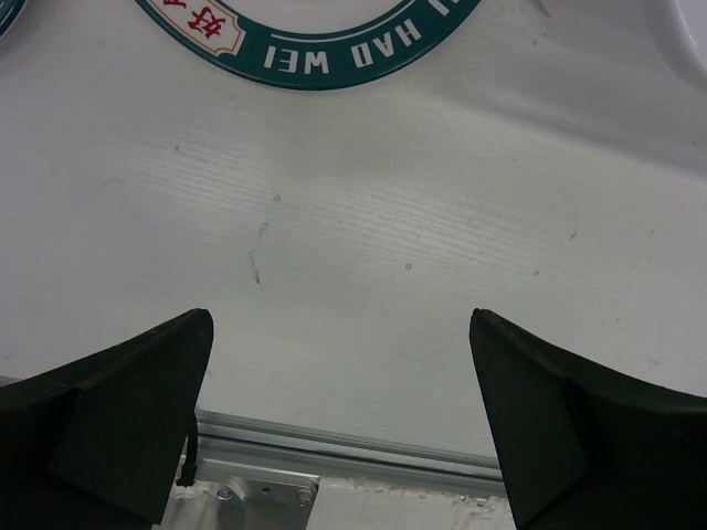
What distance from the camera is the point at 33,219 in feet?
0.824

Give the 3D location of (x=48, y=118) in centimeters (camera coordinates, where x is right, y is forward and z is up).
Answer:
(-16.6, 22.9, 8.2)

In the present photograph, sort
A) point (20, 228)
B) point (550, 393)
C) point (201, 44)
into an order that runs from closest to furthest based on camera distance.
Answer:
point (550, 393)
point (201, 44)
point (20, 228)

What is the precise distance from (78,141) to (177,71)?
0.226ft

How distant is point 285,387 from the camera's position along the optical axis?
309 mm

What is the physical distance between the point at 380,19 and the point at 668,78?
0.537ft

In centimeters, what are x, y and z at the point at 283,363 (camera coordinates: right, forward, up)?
(-5.1, 30.1, -6.5)

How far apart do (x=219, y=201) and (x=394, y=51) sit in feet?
0.416

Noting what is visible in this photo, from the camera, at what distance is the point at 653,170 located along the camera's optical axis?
25.7 cm

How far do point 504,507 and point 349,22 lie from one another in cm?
38.3

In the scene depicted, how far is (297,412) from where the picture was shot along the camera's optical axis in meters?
0.319

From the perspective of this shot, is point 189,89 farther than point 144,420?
Yes

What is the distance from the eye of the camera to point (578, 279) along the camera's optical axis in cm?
28.5

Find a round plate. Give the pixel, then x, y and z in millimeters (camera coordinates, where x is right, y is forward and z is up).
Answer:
[333, 56], at (-12, 211, 105)

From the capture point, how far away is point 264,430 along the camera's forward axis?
1.067 feet

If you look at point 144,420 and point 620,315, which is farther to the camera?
point 620,315

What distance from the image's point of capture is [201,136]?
0.237 metres

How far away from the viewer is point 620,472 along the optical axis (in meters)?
0.067
